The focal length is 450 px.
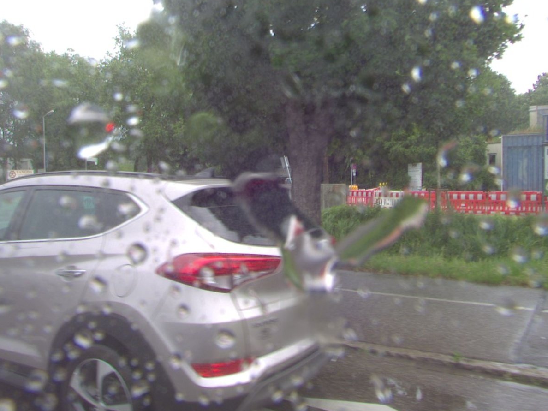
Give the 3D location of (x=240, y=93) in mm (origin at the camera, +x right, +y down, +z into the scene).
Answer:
(-684, -2186, 9115)

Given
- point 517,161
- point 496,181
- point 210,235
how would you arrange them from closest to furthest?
1. point 210,235
2. point 517,161
3. point 496,181

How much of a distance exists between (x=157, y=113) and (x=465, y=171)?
1312 inches

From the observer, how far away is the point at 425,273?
7.70 metres

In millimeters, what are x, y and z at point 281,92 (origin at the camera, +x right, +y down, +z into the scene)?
(123, -2019, 8331)

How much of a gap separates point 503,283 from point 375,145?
356 cm

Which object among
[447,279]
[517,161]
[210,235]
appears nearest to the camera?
[210,235]

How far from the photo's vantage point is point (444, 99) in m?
7.49

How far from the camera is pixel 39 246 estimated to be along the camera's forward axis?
2833 mm

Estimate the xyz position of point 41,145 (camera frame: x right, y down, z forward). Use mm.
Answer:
(-22390, -5545, 42549)

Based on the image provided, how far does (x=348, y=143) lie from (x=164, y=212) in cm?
739

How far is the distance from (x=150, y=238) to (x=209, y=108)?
21.3ft

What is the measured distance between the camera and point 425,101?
7.69 metres

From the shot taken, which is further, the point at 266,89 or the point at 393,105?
the point at 266,89

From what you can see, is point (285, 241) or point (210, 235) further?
point (285, 241)

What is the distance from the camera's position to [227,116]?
9283 mm

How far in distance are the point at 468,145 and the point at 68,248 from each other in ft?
112

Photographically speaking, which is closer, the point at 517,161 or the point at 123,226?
the point at 123,226

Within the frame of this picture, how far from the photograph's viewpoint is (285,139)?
943cm

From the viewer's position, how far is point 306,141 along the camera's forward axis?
28.5 ft

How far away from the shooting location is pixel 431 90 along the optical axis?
7.82 meters

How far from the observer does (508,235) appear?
42.4 feet

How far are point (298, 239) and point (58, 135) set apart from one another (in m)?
45.4
